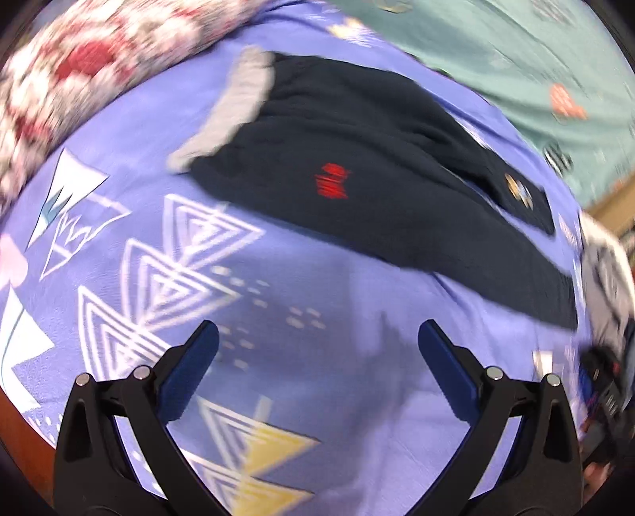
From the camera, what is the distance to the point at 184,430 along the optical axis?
0.091m

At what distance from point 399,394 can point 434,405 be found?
0.034m

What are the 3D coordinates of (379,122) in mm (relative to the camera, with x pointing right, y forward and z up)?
(75, 260, 158)

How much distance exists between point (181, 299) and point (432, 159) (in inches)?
11.46

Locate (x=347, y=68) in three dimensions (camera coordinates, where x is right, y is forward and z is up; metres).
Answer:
(0.042, 0.265, 0.255)

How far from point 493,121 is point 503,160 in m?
0.151

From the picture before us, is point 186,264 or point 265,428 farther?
point 186,264

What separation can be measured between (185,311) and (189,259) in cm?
3.7

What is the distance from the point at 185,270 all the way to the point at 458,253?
0.236m

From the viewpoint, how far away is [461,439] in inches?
4.94

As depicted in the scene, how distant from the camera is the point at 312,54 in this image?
311 mm

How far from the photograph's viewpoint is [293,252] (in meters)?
0.178

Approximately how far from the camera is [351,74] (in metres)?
0.265

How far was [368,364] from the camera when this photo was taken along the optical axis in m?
0.149

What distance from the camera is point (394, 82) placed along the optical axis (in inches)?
10.39

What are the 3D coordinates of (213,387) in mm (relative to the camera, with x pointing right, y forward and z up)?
(-57, 111, -74)

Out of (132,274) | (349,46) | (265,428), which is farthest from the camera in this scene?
(349,46)

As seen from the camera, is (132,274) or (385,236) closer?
(132,274)

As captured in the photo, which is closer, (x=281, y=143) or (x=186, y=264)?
(x=186, y=264)

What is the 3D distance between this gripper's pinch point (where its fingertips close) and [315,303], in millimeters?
33

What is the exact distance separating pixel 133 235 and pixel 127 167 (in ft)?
0.261

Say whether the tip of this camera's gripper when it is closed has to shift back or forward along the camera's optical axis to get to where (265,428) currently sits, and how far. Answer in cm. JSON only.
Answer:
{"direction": "back", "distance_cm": 2.3}

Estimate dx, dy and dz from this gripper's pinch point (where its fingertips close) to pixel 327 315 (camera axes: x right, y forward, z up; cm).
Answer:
(0.7, 3.0, -0.7)

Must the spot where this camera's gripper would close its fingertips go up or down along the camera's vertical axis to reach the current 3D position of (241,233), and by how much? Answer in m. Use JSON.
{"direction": "up", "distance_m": 0.049}

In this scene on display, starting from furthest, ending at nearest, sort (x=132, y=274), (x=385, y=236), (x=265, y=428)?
(x=385, y=236), (x=132, y=274), (x=265, y=428)

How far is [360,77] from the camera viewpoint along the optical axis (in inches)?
10.44

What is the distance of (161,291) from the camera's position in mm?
131
